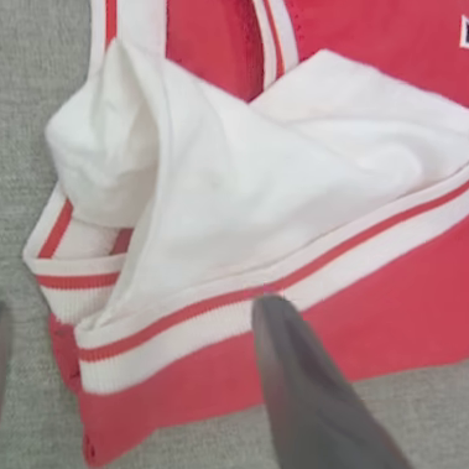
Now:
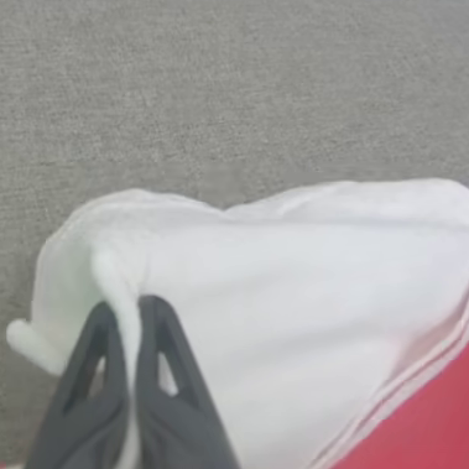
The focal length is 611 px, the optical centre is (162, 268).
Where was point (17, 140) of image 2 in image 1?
out of view
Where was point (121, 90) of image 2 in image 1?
out of view
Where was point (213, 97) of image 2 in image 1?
out of view
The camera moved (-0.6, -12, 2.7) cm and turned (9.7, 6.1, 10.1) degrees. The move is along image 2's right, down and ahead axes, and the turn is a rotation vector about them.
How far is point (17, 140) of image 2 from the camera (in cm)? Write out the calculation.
Match in image 1: out of view, so can't triangulate
Estimated depth ≈ 23.0 cm
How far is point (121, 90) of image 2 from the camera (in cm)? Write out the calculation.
Match in image 1: out of view, so can't triangulate
Estimated depth ≈ 25.6 cm
